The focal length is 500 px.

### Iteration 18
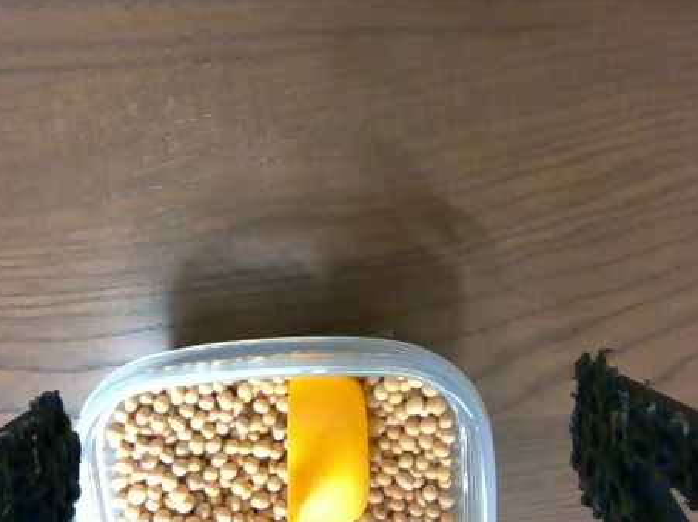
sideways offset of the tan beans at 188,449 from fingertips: left: 0.047m
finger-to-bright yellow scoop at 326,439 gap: 0.098m

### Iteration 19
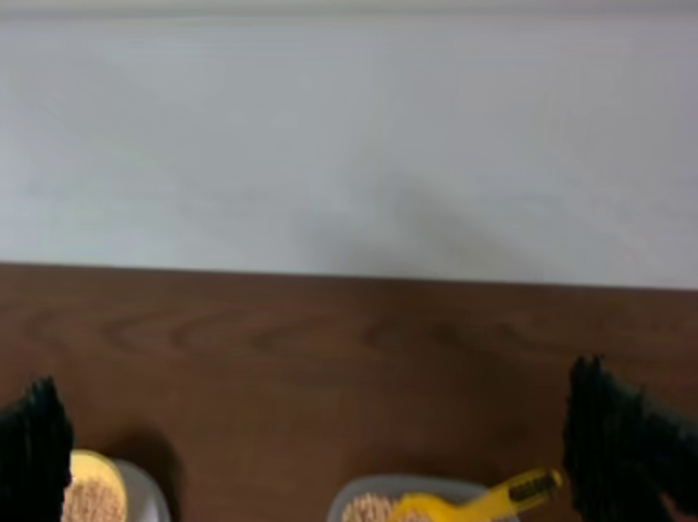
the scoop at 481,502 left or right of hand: right

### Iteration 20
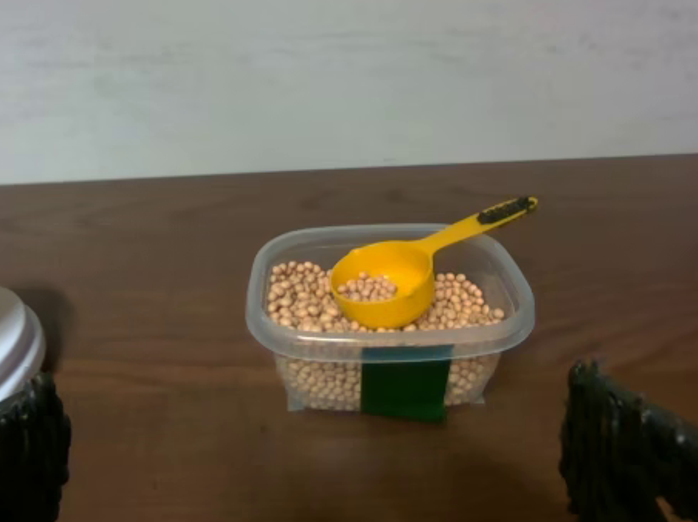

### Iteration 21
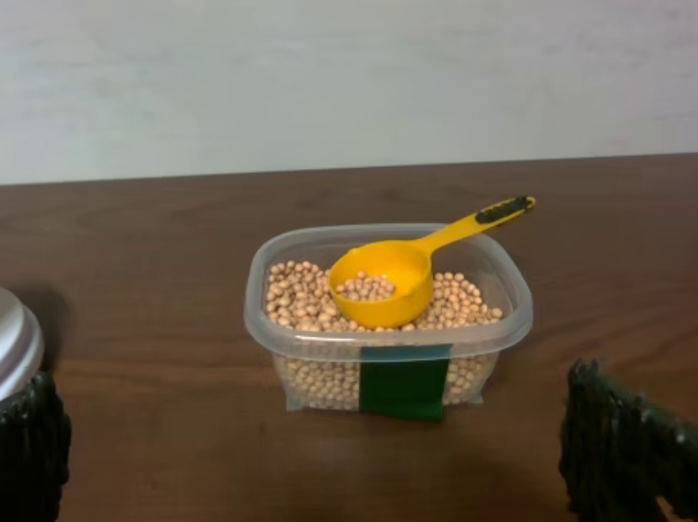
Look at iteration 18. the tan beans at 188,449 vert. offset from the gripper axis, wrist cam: down: 0.086m
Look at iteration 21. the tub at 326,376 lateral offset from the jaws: right: 0.010m
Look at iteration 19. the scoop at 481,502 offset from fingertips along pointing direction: 0.221m
